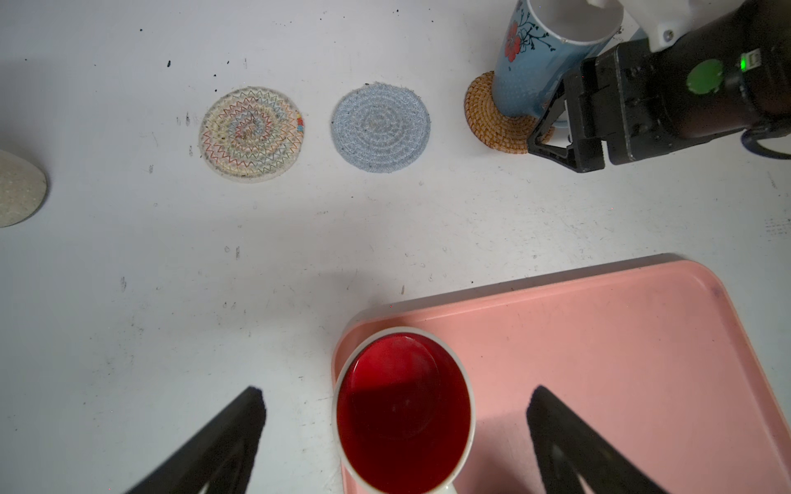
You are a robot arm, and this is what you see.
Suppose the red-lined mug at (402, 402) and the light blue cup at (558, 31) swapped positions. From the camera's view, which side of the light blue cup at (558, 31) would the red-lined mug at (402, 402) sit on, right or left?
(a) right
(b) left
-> a
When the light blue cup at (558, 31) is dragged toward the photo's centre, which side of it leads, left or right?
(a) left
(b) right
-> a
